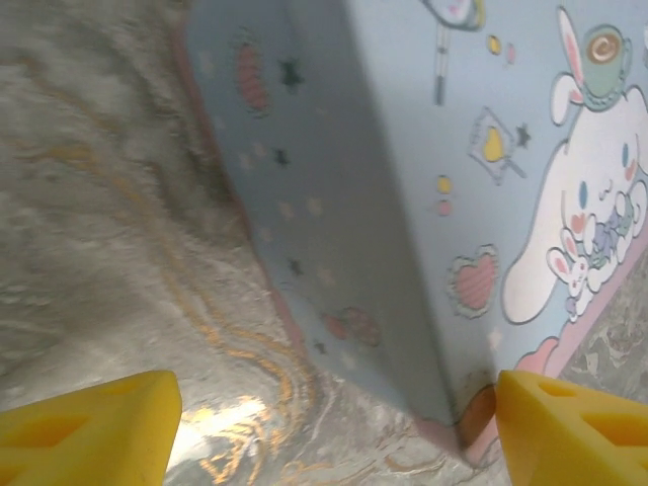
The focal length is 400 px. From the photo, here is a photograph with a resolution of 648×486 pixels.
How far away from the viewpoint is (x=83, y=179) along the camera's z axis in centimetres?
10.1

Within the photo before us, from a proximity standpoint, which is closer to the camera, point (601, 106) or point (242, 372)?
point (601, 106)

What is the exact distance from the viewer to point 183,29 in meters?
0.101

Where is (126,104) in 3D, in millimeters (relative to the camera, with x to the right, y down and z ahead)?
(-54, -37, 105)

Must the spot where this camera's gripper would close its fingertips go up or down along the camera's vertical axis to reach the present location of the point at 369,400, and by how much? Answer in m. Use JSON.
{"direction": "down", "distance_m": 0.034}

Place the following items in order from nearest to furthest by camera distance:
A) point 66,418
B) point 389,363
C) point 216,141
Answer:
point 66,418, point 389,363, point 216,141

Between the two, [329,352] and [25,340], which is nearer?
[25,340]

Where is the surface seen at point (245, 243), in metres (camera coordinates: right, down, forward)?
(-0.027, 0.000, 0.131)

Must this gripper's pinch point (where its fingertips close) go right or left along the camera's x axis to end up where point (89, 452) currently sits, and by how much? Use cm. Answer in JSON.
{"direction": "left", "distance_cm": 3.9}

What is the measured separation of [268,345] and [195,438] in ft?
0.121

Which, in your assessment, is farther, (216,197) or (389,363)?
(216,197)

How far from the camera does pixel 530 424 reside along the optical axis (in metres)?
0.076

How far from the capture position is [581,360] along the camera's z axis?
1.088 ft

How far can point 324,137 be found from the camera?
7.3cm

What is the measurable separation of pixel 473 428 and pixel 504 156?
0.197 ft

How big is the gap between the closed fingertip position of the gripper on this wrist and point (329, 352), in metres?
0.029

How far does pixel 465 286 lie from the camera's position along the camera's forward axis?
0.079 m

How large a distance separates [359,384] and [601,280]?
0.282 ft

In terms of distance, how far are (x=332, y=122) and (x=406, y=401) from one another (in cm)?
6.8

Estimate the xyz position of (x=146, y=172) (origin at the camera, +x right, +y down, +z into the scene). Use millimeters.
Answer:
(-51, -20, 110)

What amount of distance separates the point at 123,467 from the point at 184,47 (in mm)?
99

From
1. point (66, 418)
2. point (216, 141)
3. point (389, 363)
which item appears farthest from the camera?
point (216, 141)

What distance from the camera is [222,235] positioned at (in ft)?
0.413

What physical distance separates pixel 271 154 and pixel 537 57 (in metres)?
0.063

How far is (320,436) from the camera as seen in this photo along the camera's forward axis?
0.160 meters

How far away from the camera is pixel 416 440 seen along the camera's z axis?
200 mm

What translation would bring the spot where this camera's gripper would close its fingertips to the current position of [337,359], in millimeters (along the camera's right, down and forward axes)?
(1, 0, 27)
